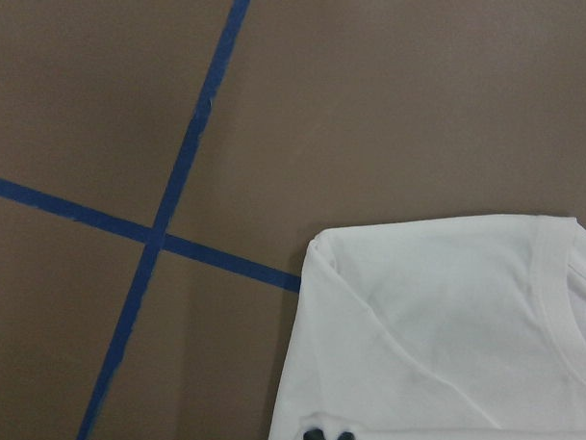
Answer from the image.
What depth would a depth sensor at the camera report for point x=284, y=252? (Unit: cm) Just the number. 28.2
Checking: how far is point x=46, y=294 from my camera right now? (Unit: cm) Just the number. 26.3
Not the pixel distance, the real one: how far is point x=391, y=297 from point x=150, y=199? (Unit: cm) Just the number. 16.1
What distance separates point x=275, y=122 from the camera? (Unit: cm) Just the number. 28.6
